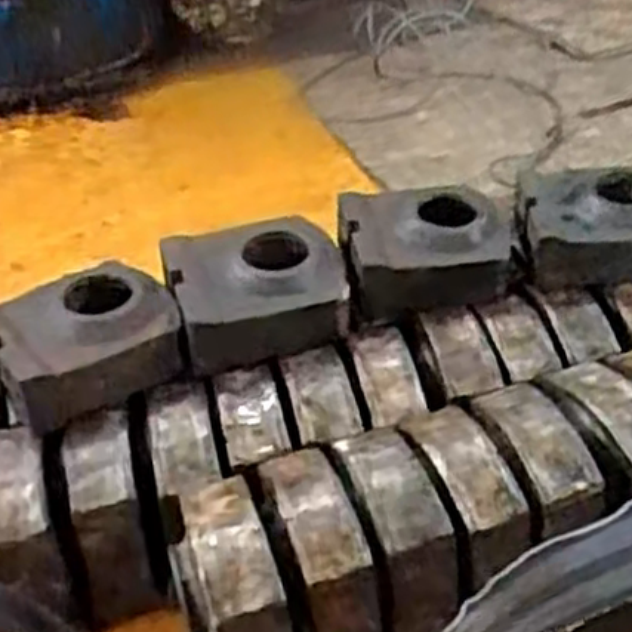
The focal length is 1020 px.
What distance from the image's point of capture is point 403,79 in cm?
213.8

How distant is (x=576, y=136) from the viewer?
75.88 inches

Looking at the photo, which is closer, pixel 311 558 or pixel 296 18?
pixel 311 558

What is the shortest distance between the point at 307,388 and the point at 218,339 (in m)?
0.112

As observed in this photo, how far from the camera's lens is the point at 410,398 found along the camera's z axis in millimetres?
1087

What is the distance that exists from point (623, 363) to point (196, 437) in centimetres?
45.8

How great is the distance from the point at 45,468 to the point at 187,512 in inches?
7.28

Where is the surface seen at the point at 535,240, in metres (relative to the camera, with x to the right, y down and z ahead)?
(0.253, -0.087, 1.166)

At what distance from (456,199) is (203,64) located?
1.526m

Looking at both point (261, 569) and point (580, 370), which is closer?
point (261, 569)

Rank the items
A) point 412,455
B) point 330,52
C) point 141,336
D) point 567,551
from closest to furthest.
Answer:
1. point 567,551
2. point 412,455
3. point 141,336
4. point 330,52

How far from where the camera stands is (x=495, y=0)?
2.602m

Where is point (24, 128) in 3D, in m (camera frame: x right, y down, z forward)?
(-0.608, -0.396, 2.196)

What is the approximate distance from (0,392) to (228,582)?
0.386 m

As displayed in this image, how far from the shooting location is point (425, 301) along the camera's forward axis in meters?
1.192

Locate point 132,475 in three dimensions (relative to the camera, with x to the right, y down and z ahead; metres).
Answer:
(-0.181, 0.158, 1.057)

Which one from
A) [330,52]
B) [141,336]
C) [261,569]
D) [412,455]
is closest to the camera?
[261,569]

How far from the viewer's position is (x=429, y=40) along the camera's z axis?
7.787 ft

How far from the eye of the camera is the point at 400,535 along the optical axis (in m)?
0.946

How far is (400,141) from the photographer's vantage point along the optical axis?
2.079 metres

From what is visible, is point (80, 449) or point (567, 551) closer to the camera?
point (567, 551)

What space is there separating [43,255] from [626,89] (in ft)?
3.981

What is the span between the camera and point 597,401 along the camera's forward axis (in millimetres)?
1020
